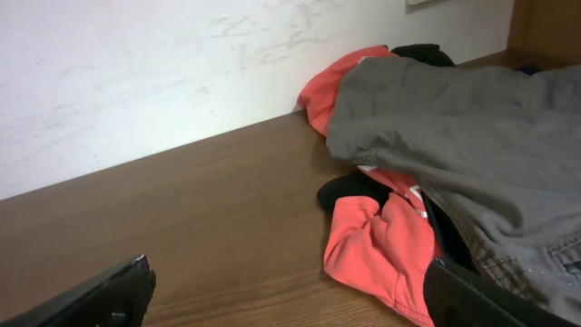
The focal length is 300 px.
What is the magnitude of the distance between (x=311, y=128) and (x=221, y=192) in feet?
0.671

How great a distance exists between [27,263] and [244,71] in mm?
457

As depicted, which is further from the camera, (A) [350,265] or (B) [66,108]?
(B) [66,108]

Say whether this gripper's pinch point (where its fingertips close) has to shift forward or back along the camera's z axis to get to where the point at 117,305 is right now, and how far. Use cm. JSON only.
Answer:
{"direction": "back", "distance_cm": 1.8}

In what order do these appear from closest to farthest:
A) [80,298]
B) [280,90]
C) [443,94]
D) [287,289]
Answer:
[80,298], [287,289], [443,94], [280,90]

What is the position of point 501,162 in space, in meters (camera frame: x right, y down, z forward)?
(0.191, 0.000, 0.261)

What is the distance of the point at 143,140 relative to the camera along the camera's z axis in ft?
1.998

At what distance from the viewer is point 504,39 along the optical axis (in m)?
0.615

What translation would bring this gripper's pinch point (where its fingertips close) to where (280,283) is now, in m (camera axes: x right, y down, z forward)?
(-0.007, 0.083, 0.192)

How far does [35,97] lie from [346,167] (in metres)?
0.573

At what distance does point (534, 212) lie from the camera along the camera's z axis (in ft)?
0.705

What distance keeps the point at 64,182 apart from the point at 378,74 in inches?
26.15

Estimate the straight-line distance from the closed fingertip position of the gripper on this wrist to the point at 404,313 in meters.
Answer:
0.169

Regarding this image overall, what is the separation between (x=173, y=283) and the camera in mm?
320

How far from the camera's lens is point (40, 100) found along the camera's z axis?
540mm

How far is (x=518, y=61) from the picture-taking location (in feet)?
1.864

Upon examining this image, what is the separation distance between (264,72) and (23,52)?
0.413 meters

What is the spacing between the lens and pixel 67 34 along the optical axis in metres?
0.493

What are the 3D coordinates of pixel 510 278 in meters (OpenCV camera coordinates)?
(0.151, 0.078, 0.197)

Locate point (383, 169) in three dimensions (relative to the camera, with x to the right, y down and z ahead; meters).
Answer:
(0.108, 0.008, 0.332)

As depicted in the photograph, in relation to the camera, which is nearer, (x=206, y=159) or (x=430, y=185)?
(x=430, y=185)

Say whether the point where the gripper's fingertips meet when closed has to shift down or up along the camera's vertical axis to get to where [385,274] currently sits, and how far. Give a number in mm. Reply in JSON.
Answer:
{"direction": "down", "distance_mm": 56}

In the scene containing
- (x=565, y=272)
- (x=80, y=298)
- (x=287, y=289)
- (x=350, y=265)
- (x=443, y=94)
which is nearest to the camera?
(x=80, y=298)

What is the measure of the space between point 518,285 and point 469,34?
574mm

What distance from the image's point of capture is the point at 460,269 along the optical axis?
3.13 inches

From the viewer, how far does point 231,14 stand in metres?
0.515
